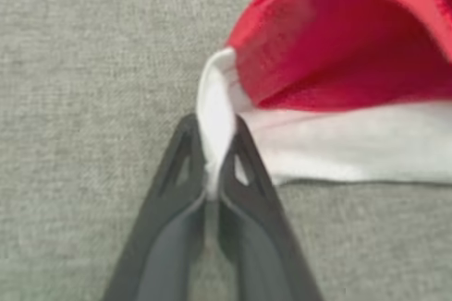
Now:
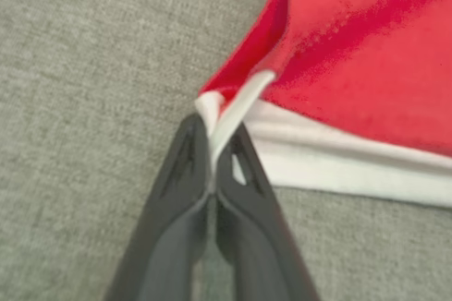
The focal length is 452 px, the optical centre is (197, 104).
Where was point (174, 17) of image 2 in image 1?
out of view
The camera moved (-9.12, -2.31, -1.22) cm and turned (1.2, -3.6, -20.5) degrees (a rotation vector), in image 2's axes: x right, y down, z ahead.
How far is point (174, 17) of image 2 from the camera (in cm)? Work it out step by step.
Same point in image 1: out of view, so can't triangulate
Estimated depth ≈ 11.7 cm
